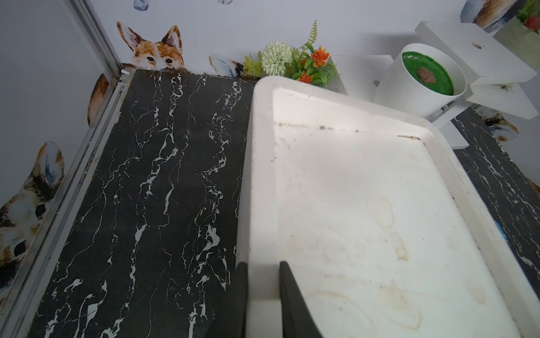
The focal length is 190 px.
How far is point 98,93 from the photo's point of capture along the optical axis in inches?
17.92

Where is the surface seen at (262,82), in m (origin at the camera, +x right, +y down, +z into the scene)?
(-0.001, -0.062, 0.150)

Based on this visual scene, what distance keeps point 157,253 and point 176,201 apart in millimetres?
85

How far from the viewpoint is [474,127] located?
58.9cm

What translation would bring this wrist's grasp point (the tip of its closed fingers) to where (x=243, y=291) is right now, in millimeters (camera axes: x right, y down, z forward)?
(-8, -4, -21)

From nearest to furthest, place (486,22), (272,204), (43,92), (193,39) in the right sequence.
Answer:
1. (272,204)
2. (43,92)
3. (193,39)
4. (486,22)

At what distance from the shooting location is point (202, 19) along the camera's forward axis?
0.442 metres

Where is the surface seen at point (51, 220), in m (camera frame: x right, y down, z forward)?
(-0.378, 0.092, 0.335)

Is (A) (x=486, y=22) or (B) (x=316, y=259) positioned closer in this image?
(B) (x=316, y=259)

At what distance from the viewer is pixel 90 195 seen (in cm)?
34.6

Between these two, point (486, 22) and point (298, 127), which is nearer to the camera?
point (298, 127)

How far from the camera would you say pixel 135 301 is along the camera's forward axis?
28.3 centimetres

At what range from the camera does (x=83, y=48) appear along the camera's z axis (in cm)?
41.8

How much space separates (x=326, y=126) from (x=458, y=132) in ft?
2.082

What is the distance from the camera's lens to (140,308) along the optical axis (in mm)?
281

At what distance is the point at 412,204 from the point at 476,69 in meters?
0.338

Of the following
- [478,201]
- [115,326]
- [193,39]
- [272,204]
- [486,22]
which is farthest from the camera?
[486,22]

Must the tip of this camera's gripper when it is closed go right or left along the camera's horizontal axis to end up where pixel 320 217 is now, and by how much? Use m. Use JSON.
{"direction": "right", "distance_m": 0.041}

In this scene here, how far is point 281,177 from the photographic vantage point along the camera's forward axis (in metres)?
0.142

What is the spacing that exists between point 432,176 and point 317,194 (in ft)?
0.427

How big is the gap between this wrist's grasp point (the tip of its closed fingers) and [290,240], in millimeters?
36

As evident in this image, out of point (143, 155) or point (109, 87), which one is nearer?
point (143, 155)

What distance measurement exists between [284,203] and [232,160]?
0.294m

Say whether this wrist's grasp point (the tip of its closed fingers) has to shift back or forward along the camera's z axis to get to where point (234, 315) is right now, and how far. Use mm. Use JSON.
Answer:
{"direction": "back", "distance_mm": 32}

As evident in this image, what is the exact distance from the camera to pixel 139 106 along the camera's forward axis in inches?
17.79

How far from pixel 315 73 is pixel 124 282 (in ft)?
1.483

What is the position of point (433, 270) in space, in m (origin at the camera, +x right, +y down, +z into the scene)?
(0.122, 0.071, 0.136)
